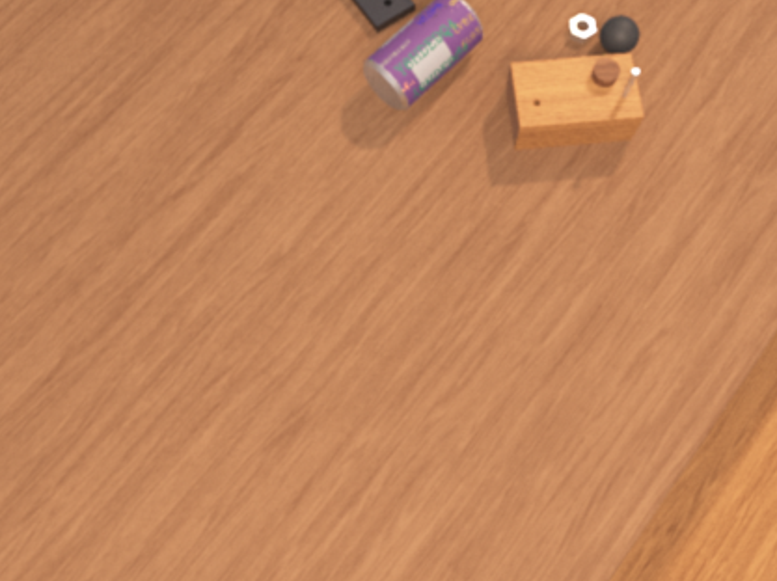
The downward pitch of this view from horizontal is 75 deg.
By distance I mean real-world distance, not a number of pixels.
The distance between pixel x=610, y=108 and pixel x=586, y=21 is 13.8 cm.
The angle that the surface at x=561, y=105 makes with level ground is 0 deg.
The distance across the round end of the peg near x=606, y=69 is 2.7 cm.
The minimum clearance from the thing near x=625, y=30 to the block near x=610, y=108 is 2.0 cm.
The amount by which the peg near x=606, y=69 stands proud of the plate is 1.4 cm.
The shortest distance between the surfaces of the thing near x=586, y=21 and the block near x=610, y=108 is 4.7 cm.
